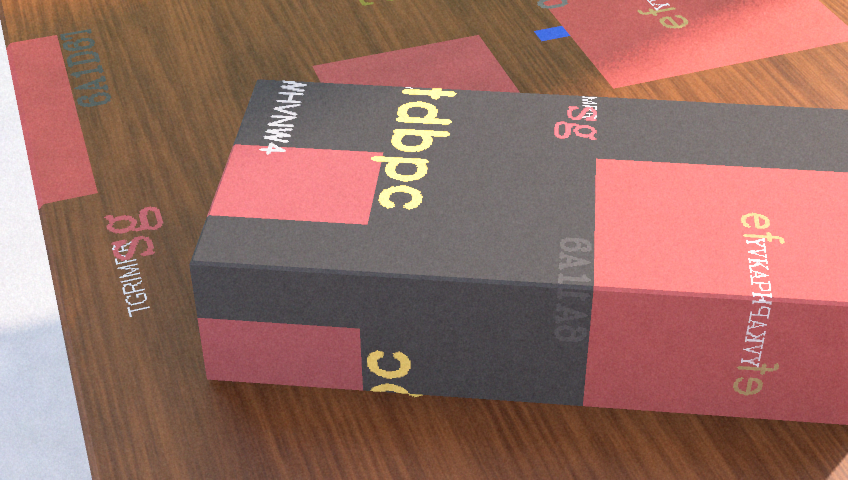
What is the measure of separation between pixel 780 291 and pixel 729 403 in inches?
1.50

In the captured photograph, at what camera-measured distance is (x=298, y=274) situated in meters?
0.347

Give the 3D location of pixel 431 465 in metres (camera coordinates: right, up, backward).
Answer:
(0.002, -0.058, -0.352)

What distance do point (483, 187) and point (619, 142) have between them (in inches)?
1.73

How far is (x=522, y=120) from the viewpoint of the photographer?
39.6cm

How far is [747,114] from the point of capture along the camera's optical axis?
1.304ft

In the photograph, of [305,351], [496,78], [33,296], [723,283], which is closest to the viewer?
[723,283]

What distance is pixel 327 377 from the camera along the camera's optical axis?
0.370 meters

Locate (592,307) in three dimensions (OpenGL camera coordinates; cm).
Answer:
(4.2, -1.7, -34.4)

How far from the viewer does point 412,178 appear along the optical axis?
375 millimetres

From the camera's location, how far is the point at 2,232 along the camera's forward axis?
4.776 feet

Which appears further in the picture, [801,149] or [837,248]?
[801,149]

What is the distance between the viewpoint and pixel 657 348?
1.149 ft

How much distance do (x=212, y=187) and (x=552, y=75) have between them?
0.132 m

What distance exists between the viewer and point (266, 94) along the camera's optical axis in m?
0.408

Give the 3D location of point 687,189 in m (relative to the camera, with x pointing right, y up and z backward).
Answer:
(0.071, 0.014, -0.370)

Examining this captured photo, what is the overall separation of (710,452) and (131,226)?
190 mm

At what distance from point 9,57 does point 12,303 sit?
90.7cm

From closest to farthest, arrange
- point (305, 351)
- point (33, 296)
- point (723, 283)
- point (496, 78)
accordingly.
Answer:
point (723, 283)
point (305, 351)
point (496, 78)
point (33, 296)

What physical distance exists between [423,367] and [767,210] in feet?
0.328

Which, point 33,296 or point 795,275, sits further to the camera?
point 33,296

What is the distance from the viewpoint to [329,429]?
0.362 metres

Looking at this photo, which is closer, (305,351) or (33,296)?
(305,351)
